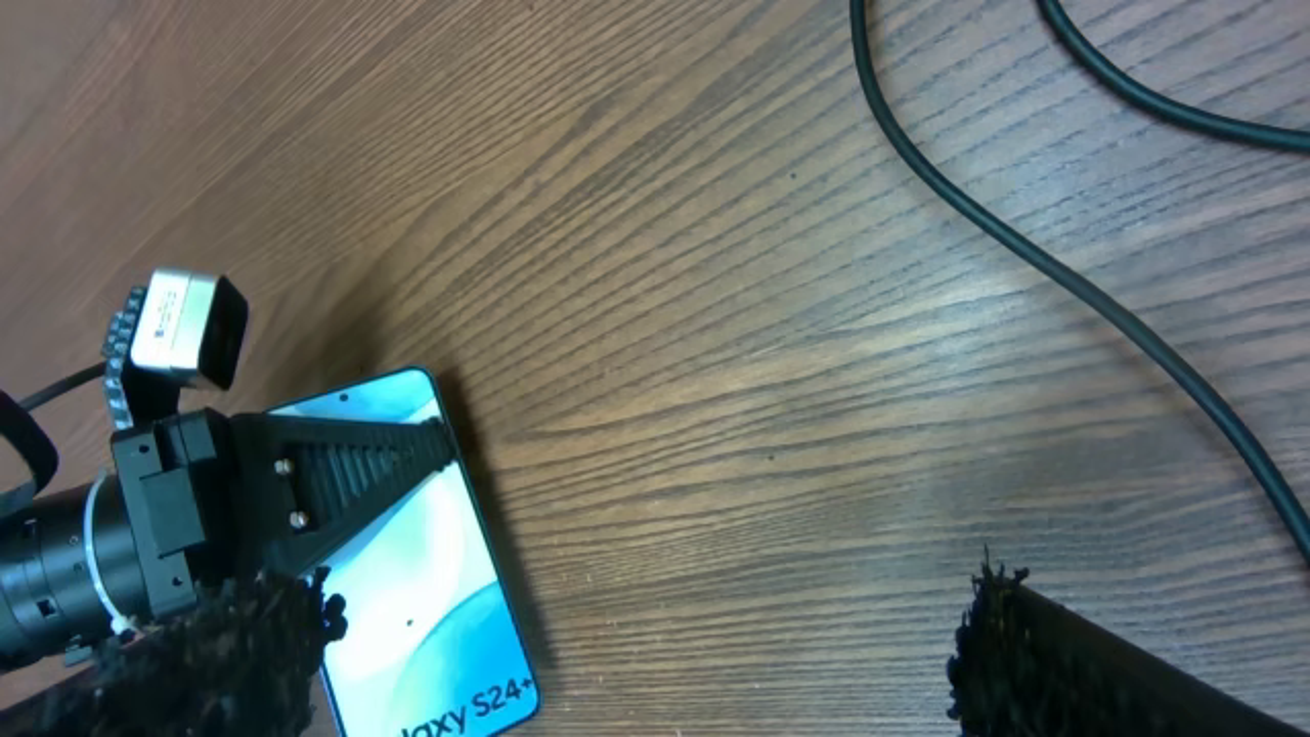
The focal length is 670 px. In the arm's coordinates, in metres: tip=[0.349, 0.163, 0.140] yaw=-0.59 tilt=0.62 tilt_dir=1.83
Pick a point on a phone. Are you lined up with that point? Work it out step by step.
Phone: pixel (430, 676)
Where the gripper would land if lowered vertically: (856, 454)
Offset right in the picture ≈ -0.161 m
Offset up in the picture ≈ -0.102 m
Picture right, in the arm's axes = (cos(yaw), sin(yaw)) = (cos(-0.59), sin(-0.59)) = (0.831, -0.556)
Picture up, in the arm's axes = (-sin(yaw), cos(yaw)) = (0.556, 0.831)
Move = offset right × picture right + offset up × picture up = -0.161 × (0.831, -0.556) + (-0.102) × (0.556, 0.831) = (-0.191, 0.005) m
Goal = tip + move = (0.349, 0.163) + (-0.191, 0.005) = (0.158, 0.168) m
Length of the move = √((-0.191)² + 0.005²) = 0.191 m
Lined up (within 0.02 m)? 0.191 ≥ 0.02, so no
